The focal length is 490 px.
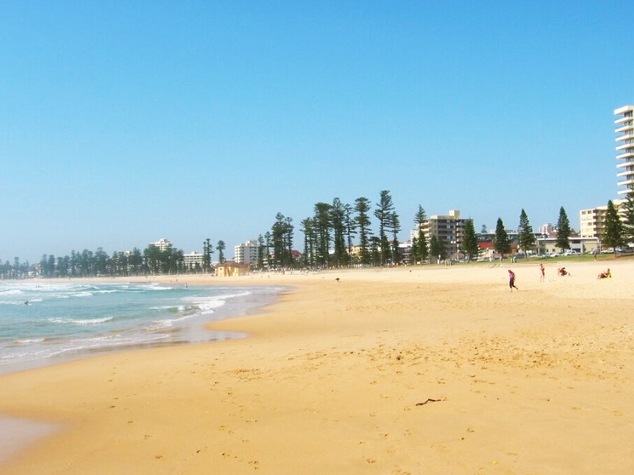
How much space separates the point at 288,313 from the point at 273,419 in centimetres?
1656

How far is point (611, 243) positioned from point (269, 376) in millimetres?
62395

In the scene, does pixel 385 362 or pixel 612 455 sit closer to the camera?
pixel 612 455

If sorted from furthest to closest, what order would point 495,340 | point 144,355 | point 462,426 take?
point 144,355
point 495,340
point 462,426

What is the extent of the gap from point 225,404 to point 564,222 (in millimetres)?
83328

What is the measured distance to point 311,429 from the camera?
18.1ft

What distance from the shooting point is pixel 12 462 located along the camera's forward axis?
5.35m

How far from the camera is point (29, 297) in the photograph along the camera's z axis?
165 feet

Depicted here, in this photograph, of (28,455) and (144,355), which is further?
(144,355)

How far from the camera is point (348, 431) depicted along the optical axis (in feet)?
17.4

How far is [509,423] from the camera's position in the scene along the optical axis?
512 centimetres

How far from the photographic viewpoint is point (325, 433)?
533 cm

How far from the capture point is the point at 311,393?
23.1ft

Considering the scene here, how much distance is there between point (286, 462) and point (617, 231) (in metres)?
65.5

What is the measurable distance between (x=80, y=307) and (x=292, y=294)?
1568 cm

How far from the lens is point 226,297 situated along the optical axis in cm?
3977

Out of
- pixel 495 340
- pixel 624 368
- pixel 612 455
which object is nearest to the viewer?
pixel 612 455

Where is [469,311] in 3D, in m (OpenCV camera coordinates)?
(5.15, 2.51, 16.45)

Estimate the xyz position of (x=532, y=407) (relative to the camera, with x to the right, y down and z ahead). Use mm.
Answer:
(2485, 1958, 5604)

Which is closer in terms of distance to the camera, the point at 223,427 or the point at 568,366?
the point at 223,427

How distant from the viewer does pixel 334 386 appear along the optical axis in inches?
287

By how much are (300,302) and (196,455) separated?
2398 cm

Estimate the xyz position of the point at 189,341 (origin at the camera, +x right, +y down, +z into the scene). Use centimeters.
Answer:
(-377, 309, 1446)
